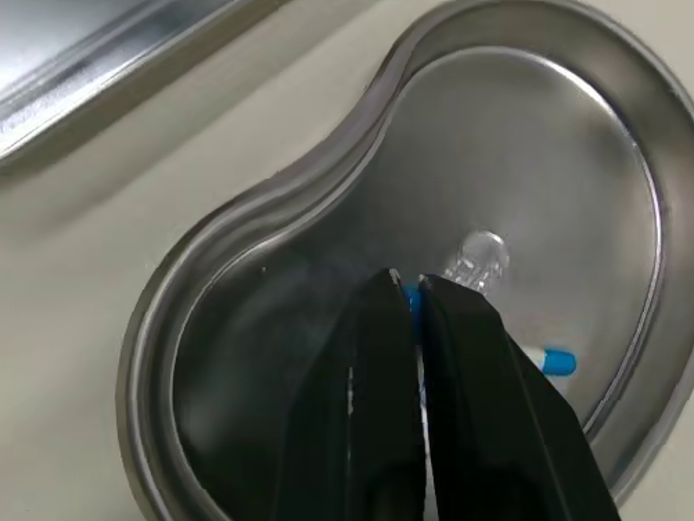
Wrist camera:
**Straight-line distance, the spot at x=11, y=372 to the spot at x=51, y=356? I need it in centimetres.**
~0.9 cm.

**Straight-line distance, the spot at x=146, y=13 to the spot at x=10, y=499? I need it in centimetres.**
~11.9 cm.

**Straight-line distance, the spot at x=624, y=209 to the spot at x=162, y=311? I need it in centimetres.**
~13.3 cm.

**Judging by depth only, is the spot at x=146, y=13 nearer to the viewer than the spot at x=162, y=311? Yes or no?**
No.

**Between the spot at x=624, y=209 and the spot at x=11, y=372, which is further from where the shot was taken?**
The spot at x=624, y=209.

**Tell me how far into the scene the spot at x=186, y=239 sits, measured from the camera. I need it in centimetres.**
~12.4 cm.

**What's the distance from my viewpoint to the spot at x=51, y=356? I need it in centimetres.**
~12.6 cm.

